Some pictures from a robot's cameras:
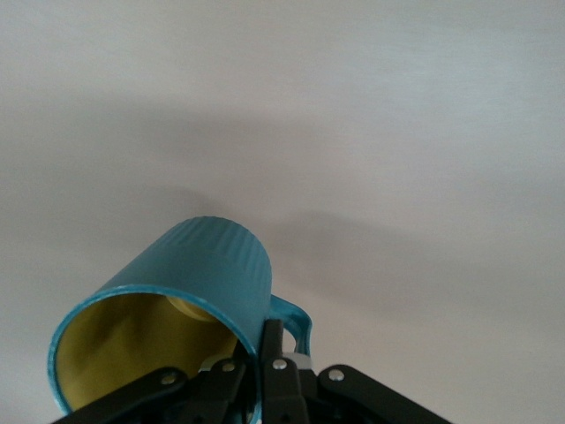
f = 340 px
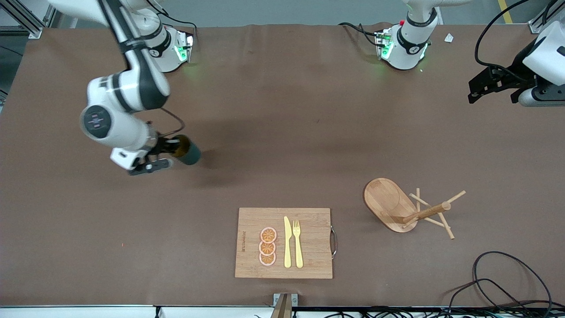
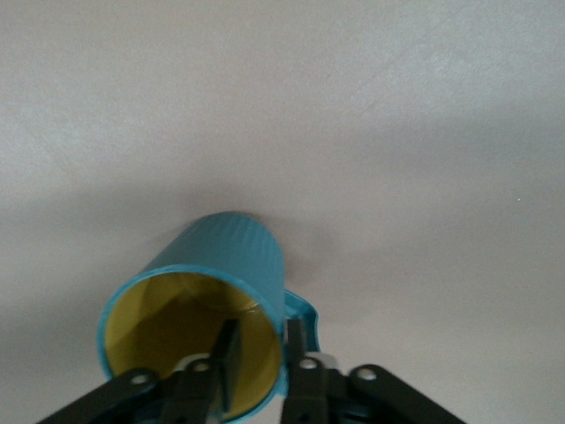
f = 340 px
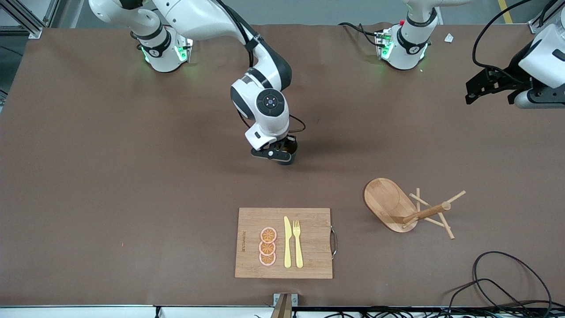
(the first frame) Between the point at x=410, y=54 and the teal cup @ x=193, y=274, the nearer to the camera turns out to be the teal cup @ x=193, y=274.
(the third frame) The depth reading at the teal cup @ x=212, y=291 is 23.5 centimetres.
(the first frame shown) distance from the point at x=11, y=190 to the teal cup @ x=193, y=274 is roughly 29.3 centimetres
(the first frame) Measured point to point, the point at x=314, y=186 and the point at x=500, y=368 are 25.2 centimetres apart.
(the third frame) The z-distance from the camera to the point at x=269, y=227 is 23.5 centimetres.
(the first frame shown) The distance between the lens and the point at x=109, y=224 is 31.9 centimetres.
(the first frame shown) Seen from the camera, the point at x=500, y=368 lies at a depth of 32.4 centimetres.
